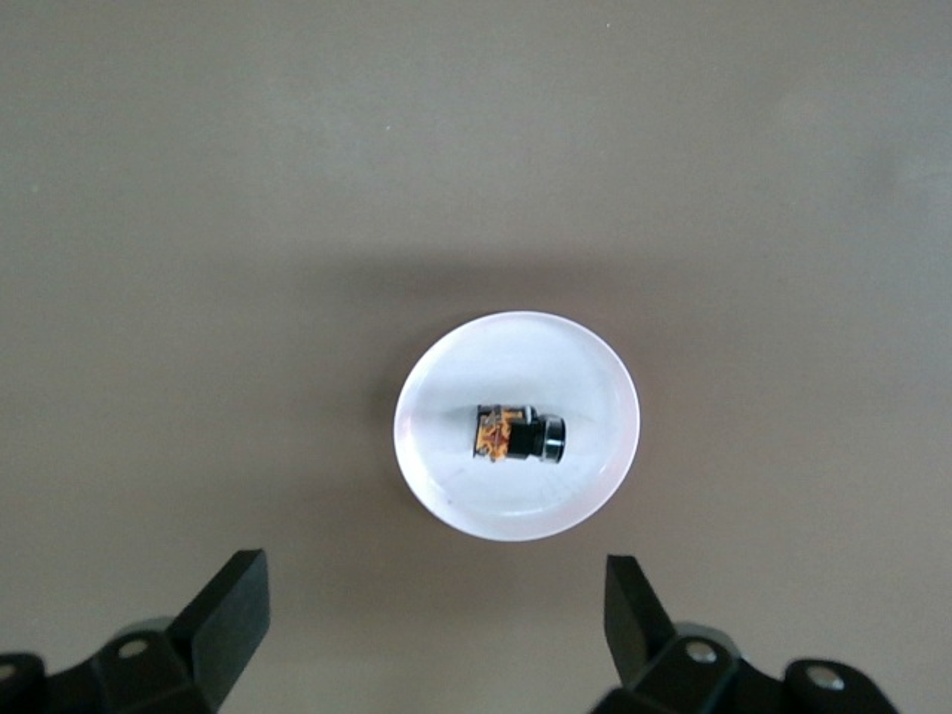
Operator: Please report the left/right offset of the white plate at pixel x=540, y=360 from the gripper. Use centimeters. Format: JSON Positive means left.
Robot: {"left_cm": -5.9}
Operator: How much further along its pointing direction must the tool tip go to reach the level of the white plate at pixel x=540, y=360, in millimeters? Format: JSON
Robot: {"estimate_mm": 275}
